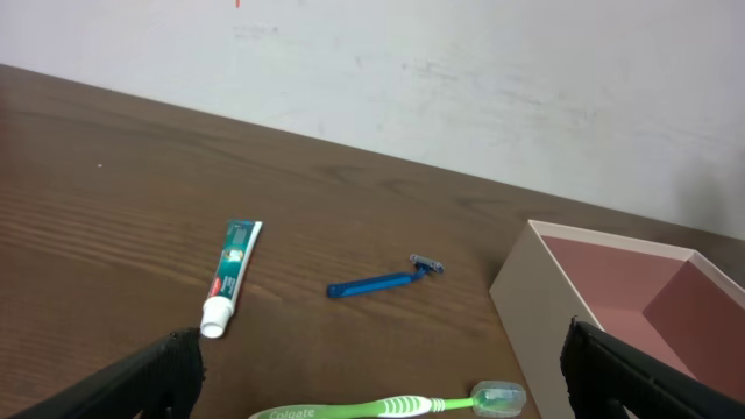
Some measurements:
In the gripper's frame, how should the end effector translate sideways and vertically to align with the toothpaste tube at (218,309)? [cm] Left: 11.1 centimetres, then down: 10.8 centimetres.
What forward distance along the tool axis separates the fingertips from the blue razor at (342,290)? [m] ~0.196 metres.
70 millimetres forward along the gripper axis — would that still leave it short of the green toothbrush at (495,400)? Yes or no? Yes.
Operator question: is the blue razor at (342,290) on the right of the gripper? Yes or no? No.
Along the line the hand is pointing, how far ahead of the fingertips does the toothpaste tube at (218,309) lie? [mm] ~139 millimetres.
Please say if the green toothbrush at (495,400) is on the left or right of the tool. Right.
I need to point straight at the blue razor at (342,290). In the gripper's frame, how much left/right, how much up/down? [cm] Left: 2.8 centimetres, then down: 13.6 centimetres.
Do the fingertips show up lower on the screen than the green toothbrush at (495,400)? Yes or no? No.
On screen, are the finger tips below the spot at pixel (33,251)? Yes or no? Yes.
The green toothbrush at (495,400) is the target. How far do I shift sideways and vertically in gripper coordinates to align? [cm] Right: 8.5 centimetres, then down: 16.6 centimetres.
